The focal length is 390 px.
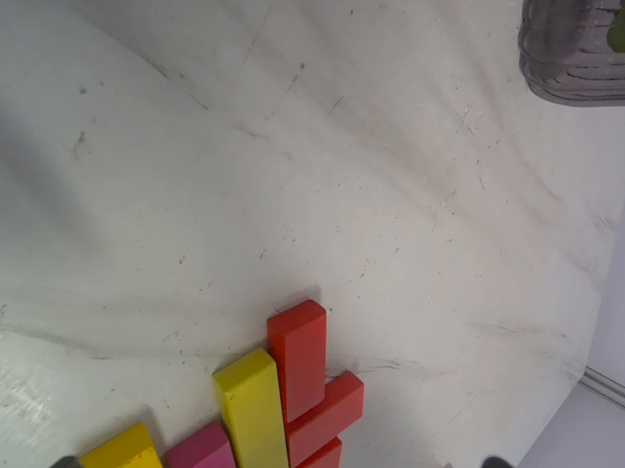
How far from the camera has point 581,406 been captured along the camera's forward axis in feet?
2.785

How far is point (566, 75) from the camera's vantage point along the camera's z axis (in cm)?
24.8

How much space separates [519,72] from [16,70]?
273 millimetres

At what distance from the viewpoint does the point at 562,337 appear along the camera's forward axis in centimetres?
61.1

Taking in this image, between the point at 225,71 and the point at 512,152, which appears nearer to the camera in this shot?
the point at 225,71

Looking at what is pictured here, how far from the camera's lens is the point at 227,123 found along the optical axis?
14.8 centimetres

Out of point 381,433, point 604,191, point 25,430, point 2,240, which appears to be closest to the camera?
point 2,240

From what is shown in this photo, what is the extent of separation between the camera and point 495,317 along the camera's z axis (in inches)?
15.67

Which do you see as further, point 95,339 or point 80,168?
point 95,339

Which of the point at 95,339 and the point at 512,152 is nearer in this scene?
the point at 95,339

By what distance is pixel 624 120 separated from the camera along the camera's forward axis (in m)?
0.429

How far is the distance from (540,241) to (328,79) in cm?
32.5

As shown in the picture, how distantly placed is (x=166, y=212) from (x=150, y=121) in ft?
0.100

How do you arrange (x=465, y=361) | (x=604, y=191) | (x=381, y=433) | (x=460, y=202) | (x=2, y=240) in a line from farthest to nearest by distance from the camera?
(x=604, y=191) > (x=465, y=361) > (x=381, y=433) > (x=460, y=202) > (x=2, y=240)

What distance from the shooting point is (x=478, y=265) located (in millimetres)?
330

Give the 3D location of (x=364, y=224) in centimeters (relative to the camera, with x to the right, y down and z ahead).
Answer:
(2.8, -0.4, 22.0)

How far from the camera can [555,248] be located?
17.16 inches

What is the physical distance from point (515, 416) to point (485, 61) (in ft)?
1.820

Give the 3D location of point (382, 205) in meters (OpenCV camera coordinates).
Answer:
(0.038, -0.014, 0.223)

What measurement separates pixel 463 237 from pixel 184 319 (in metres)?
0.213

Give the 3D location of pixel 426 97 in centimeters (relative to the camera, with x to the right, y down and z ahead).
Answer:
(5.9, -6.7, 21.6)

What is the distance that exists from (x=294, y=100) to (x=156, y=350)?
0.371ft

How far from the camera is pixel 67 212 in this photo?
122mm
